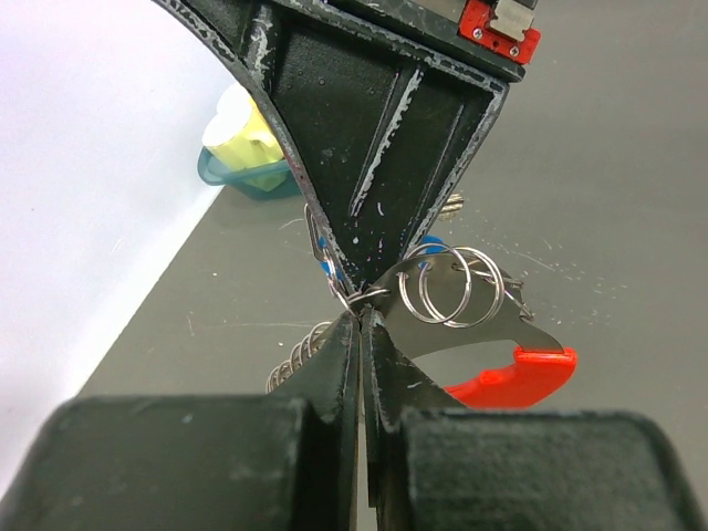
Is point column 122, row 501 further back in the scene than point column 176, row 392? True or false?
False.
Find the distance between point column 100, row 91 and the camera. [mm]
Approx. 589 mm.
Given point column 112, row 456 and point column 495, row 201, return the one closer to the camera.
Point column 112, row 456.
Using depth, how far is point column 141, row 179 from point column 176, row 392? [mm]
Approx. 330 mm.
